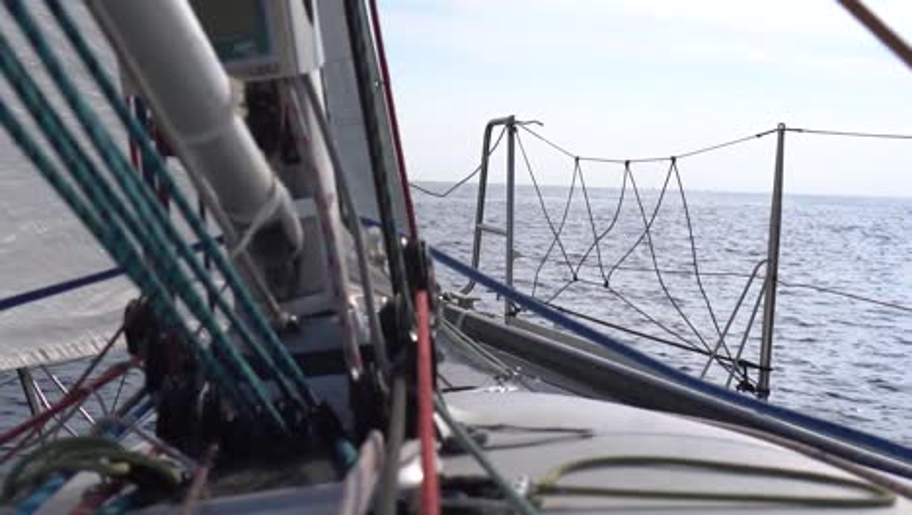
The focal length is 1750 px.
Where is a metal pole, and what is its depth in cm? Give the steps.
Position in the image: (772, 270)
Opposite edges: (762, 398), (782, 123)
Span in pixels = √((782 - 762)² + (398 - 123)²) = 276 px
Actual span ≈ 61.0 cm
Depth = focal length × actual span / span in pixels = 1750 × 61.0 / 276 = 386.8 cm
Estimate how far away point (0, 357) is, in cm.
321.6
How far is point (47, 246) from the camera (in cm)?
327.0
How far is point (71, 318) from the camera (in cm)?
336.5
